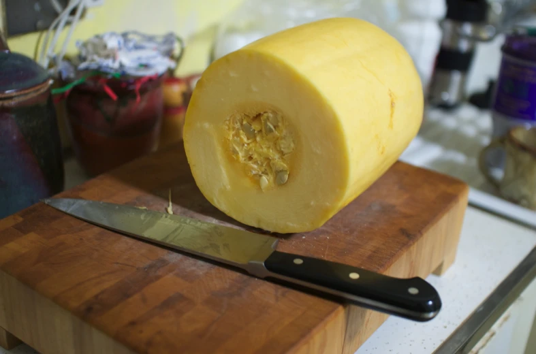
- The black knife handle at pixel (358, 286) — how wide is it in reality?
- 2.5 centimetres.
- Camera distance of the chef's knife at pixel (261, 258)?
- 64.8 centimetres.
- Of the black knife handle at pixel (358, 286) and the chef's knife at pixel (261, 258), name the bigger one.
- The chef's knife.
- check: width of the peeled yellow squash at pixel (300, 122) < 7 centimetres?
- No.
- If I'm looking through this camera, how far away is the peeled yellow squash at pixel (300, 122)?
- 64.6 centimetres.
